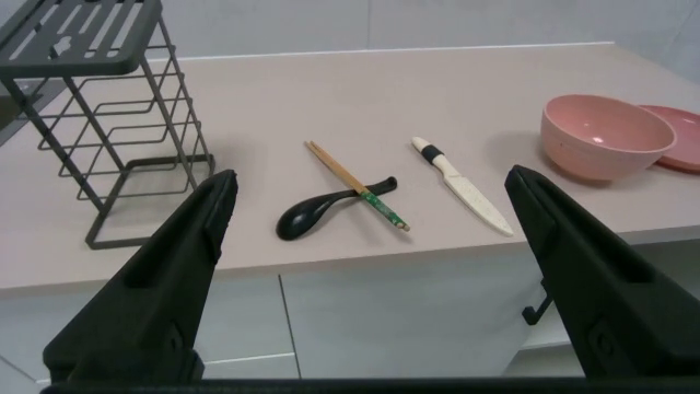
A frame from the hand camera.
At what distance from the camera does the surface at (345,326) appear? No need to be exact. 49 cm, roughly.
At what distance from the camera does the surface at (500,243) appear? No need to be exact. 39 cm, roughly.
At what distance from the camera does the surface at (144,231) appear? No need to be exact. 41 cm, roughly.
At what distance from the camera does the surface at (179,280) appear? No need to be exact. 8 cm, roughly.
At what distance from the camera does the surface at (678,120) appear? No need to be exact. 58 cm, roughly.
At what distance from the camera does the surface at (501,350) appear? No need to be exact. 63 cm, roughly.
